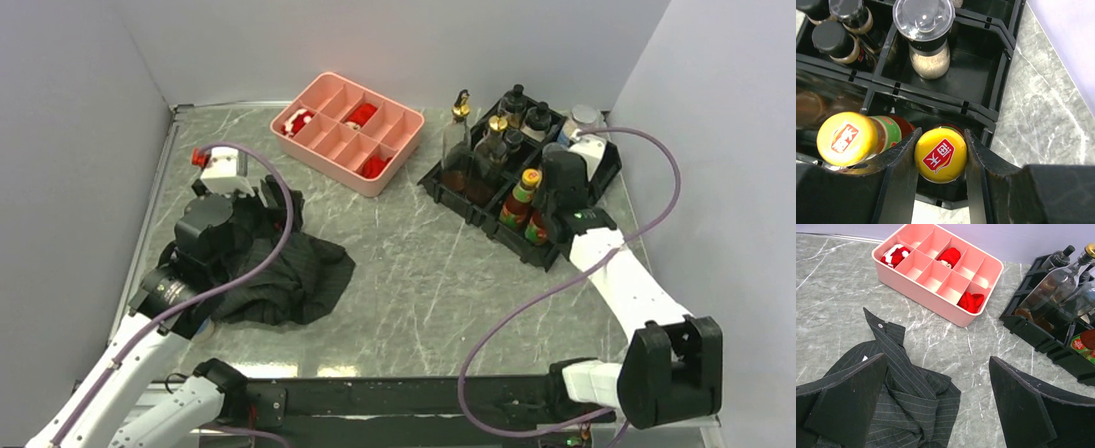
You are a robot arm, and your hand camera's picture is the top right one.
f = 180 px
Question: Which one's nearer to the gripper jaws — the yellow-capped sauce bottle at (941, 155) or the pale shaker at (923, 28)?
Answer: yellow-capped sauce bottle

